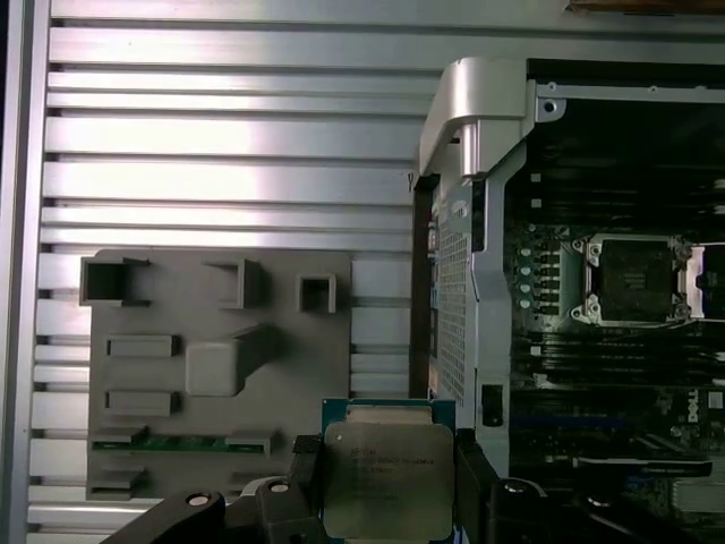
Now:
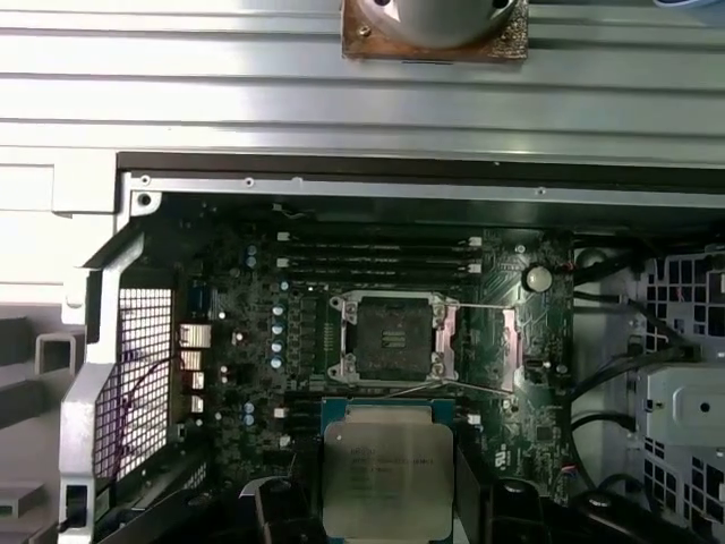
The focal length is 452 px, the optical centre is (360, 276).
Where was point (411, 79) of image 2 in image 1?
[632, 31]
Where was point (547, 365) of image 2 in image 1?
out of view
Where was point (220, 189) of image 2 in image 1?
[627, 97]
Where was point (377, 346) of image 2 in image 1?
[620, 287]
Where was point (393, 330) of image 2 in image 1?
[633, 272]
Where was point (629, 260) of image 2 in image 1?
out of view
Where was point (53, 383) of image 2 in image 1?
[286, 328]
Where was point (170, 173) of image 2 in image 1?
[575, 81]
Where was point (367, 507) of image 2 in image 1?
moved
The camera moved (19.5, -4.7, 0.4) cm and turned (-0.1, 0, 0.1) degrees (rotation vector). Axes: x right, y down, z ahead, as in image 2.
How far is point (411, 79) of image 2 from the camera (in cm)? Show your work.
In image 1: (632, 31)
Lens distortion: small
Corrected for the turn = (632, 31) rotated by (0.1, 0, -0.1) degrees = (632, 30)
Disparity in x = 632 - 411 = 221 px
Pixels from centre = 632 - 360 = 272 px
Depth = (focal length × move right - pixels from centre × move ahead) / disparity = (452 × 19.5 - 272 × 0.4) / 221 = (8814 - 108.8) / 221 = 8705.2 / 221 = 39.4 cm
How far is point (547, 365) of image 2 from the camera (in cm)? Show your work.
In image 1: out of view, so can't triangulate
Estimated depth ≈ 34.8 cm
